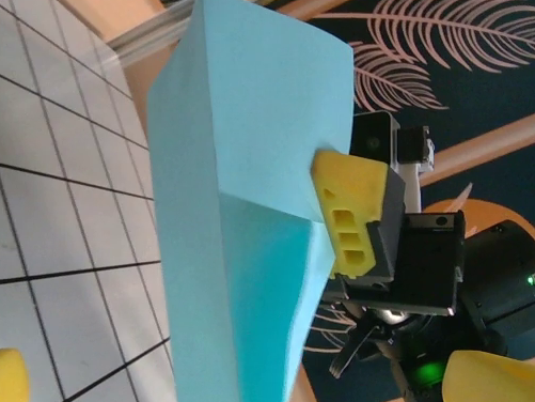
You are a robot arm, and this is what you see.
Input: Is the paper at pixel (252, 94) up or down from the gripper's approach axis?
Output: up
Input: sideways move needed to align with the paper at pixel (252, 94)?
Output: 0.008 metres right
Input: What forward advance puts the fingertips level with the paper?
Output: about 0.107 metres
